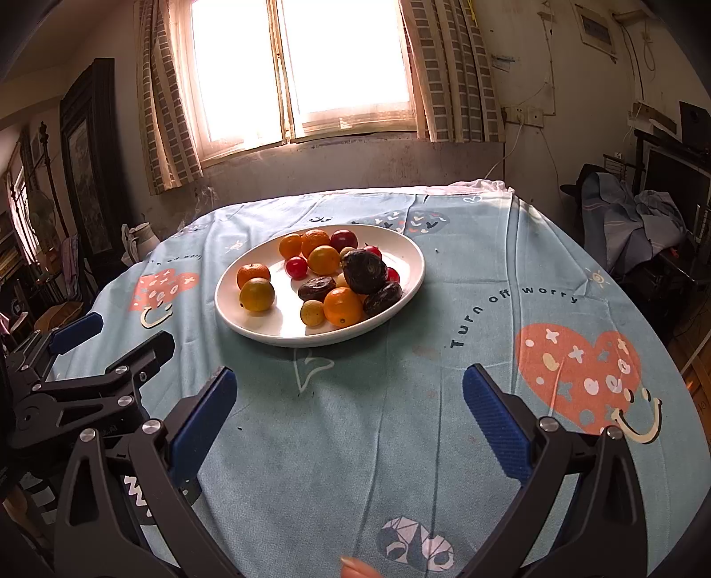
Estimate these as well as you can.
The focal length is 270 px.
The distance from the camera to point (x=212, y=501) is 13.2 cm.
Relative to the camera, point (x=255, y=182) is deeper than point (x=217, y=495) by 101.2 cm.
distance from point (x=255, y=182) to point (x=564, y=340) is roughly 127.8 cm
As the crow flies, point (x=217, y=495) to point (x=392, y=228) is 40.1 cm.
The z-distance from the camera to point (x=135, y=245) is 87.9 cm.
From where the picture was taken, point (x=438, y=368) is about 21.0 cm away.
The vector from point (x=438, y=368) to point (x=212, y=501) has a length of 20.8 cm.
